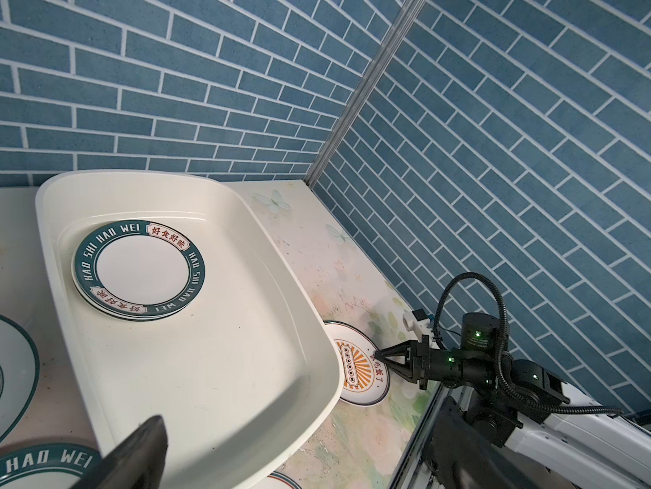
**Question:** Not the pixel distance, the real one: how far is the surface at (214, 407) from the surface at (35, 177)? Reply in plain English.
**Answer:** About 47.5 cm, straight-line.

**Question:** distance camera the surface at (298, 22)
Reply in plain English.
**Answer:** It's about 59.4 cm away.

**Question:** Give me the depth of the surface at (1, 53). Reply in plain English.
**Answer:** It's about 32.6 cm away.

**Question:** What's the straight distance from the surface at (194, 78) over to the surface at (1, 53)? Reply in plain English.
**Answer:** approx 25.6 cm

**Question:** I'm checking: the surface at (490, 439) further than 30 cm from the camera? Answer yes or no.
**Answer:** yes

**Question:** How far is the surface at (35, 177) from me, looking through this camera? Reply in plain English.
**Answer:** It's about 43.2 cm away.

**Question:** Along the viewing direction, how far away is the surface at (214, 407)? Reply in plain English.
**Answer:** Maybe 35.2 cm.

